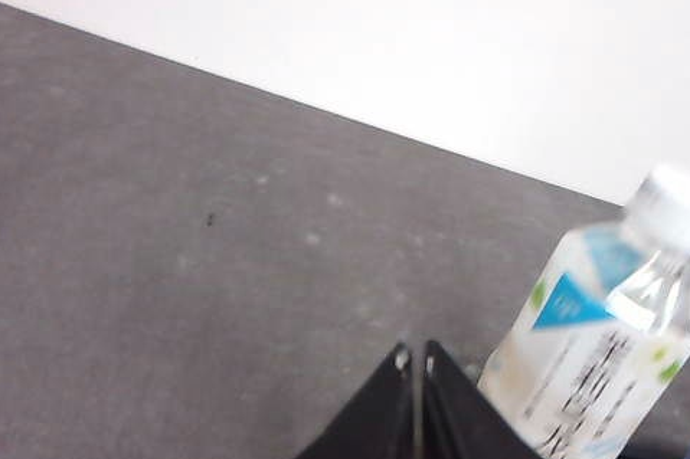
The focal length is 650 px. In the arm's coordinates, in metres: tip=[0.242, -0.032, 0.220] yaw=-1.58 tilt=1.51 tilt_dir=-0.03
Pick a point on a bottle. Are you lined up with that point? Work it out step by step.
Bottle: at (611, 323)
Going straight down, the gripper lands: below the image
Offset right in the image ≈ 0.080 m
Offset up in the image ≈ 0.091 m
Image right, in the arm's axes = (cos(yaw), sin(yaw)) = (cos(-1.58), sin(-1.58)) = (-0.009, -1.000)
Image up, in the arm's axes = (-sin(yaw), cos(yaw)) = (1.000, -0.009)
Move = offset right × image right + offset up × image up = 0.080 × (-0.009, -1.000) + 0.091 × (1.000, -0.009) = (0.090, -0.081) m
Target = tip + move = (0.242, -0.032) + (0.090, -0.081) = (0.332, -0.113) m
Distance to move = √(0.090² + (-0.081)²) = 0.121 m
Lined up (within 0.02 m)? 0.121 ≥ 0.02, so no
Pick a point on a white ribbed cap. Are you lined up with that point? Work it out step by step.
White ribbed cap: at (674, 205)
Going straight down, the gripper lands: below the image
Offset right in the image ≈ 0.087 m
Offset up in the image ≈ 0.107 m
Image right, in the arm's axes = (cos(yaw), sin(yaw)) = (cos(-1.58), sin(-1.58)) = (-0.009, -1.000)
Image up, in the arm's axes = (-sin(yaw), cos(yaw)) = (1.000, -0.009)
Move = offset right × image right + offset up × image up = 0.087 × (-0.009, -1.000) + 0.107 × (1.000, -0.009) = (0.106, -0.088) m
Target = tip + move = (0.242, -0.032) + (0.106, -0.088) = (0.348, -0.120) m
Distance to move = √(0.106² + (-0.088)²) = 0.138 m
Lined up (within 0.02 m)? 0.138 ≥ 0.02, so no
